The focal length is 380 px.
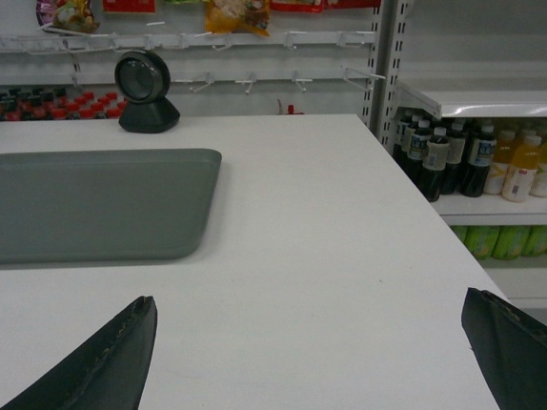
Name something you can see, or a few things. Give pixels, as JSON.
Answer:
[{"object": "white shelf", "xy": [487, 103]}, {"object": "silver tray", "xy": [81, 202]}]

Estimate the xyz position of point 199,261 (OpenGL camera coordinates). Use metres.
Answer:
(-0.068, -0.053, -0.353)

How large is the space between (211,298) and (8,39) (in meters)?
1.19

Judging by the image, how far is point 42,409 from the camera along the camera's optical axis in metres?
0.06

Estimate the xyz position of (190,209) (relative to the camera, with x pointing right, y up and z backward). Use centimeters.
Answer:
(-9.5, -0.5, -43.6)

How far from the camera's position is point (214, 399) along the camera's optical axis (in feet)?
0.74

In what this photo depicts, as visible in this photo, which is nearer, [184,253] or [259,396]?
[259,396]

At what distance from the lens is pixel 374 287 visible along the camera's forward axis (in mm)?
319

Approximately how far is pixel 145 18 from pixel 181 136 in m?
0.61

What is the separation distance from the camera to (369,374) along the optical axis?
24.1cm

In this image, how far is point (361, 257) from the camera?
1.170ft

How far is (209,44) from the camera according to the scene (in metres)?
1.12

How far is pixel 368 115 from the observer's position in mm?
1266

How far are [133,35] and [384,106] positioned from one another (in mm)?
791

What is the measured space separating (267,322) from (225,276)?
67 millimetres

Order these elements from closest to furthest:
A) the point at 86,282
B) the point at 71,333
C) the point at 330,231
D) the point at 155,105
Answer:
1. the point at 71,333
2. the point at 86,282
3. the point at 330,231
4. the point at 155,105

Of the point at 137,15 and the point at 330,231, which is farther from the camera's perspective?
the point at 137,15

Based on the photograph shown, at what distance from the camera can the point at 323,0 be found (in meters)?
1.07
